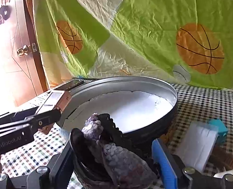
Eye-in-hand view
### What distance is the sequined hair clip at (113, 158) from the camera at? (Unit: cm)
Its depth is about 8.9 centimeters.

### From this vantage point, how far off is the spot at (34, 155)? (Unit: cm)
Somewhere near 25.1 centimeters.

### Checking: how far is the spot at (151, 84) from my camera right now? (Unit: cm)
Roughly 39.3 centimeters.

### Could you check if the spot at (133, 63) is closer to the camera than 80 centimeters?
Yep

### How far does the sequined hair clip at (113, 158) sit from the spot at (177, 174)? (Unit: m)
Straight line: 0.043 meters.

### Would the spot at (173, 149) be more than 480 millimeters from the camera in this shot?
Nope

